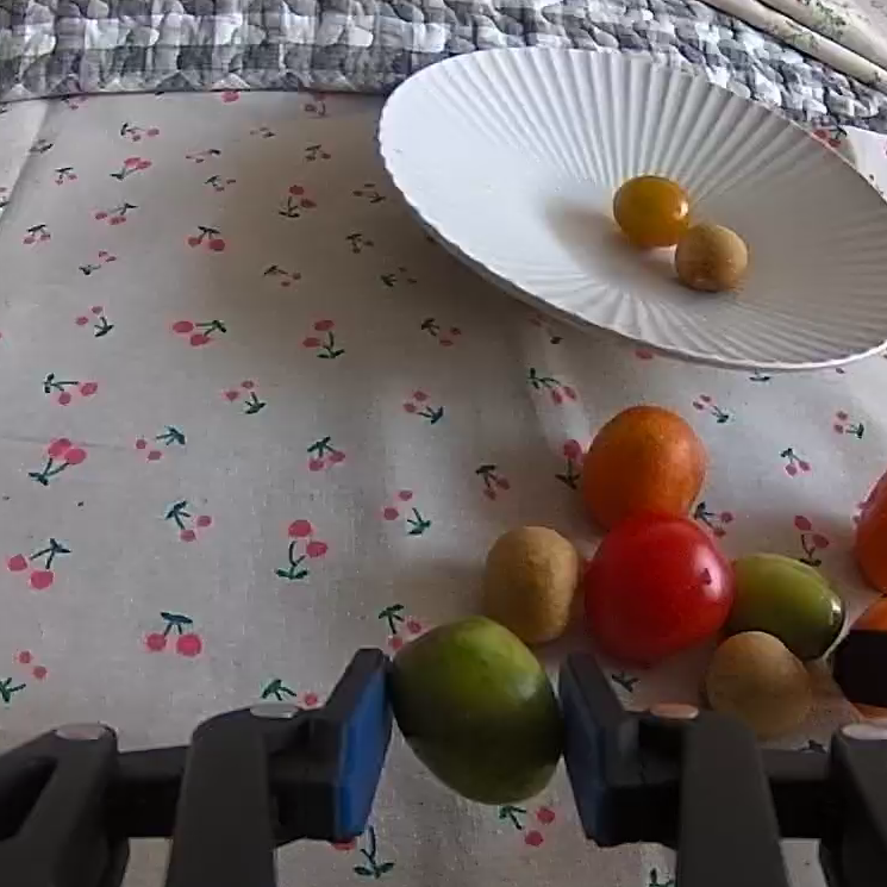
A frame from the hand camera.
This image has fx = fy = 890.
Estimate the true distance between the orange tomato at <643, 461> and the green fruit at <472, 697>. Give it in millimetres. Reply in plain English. The segment joining the orange tomato at <643, 461> and the green fruit at <472, 697> has a length of 116 millimetres.
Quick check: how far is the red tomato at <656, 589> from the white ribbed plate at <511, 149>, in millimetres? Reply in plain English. The direct distance between the red tomato at <656, 589> and the white ribbed plate at <511, 149> works out to 214 millimetres.
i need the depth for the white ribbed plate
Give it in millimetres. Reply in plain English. In camera coordinates, the white ribbed plate has a depth of 351 millimetres.
